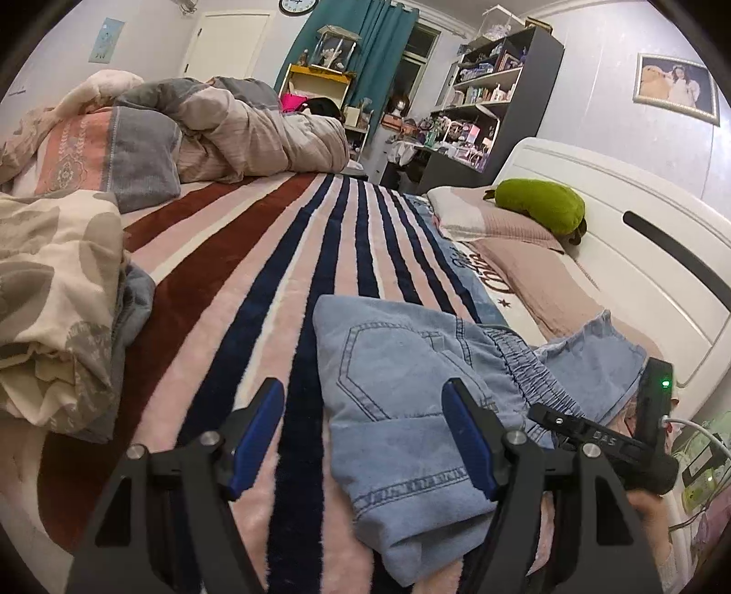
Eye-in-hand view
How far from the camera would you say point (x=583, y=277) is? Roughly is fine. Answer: 71 cm
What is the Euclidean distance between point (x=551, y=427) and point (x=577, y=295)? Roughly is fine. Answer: 56 cm
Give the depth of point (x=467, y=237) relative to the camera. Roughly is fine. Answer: 84 cm
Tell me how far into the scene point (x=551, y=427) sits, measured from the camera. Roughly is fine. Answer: 20 cm
